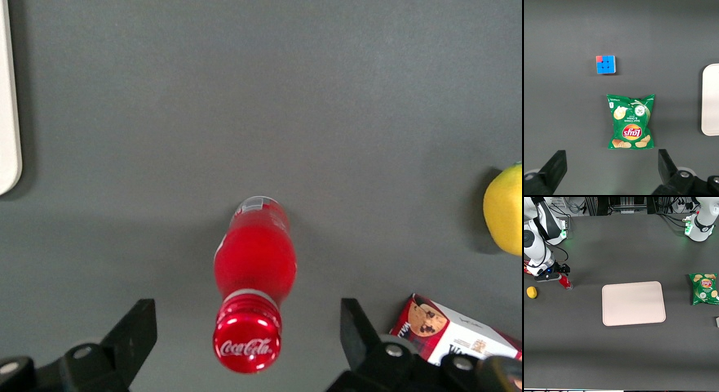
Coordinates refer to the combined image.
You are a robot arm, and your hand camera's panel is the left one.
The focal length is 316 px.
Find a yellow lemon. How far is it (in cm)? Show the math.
Location: (504, 208)
Edge pixels: (502, 170), (502, 249)
Apparent size = 249 − 170 = 79 px
True size ≈ 7.2 cm
Depth = focal length × true size / apparent size = 316 × 7.2 / 79 = 28.8 cm
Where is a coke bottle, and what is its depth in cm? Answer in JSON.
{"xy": [253, 277], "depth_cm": 16.9}
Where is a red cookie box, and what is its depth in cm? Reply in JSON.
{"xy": [450, 330], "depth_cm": 28.7}
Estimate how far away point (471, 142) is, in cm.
29.5
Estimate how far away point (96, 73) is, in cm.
27.8
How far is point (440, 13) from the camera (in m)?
0.274
